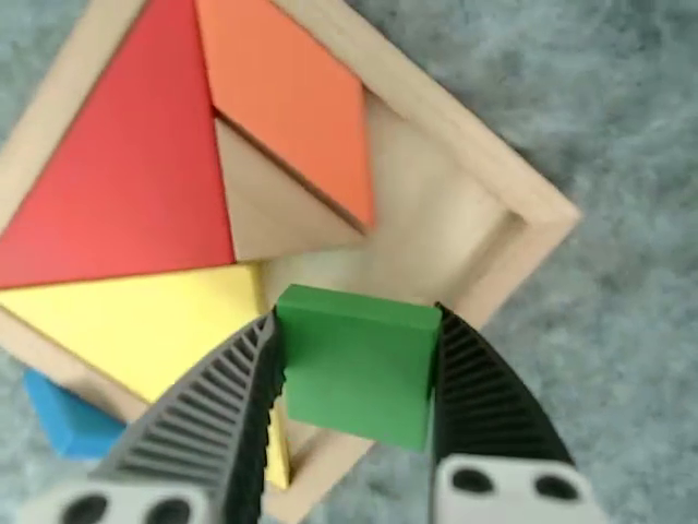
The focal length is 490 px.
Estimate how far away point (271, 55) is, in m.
0.11
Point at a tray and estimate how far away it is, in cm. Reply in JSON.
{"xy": [513, 209], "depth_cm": 11.4}
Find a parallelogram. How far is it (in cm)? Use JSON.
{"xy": [289, 98], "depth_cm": 11.0}
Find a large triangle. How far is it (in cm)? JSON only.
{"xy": [132, 186], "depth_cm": 11.4}
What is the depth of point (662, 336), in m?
0.12
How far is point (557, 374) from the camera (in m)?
0.13
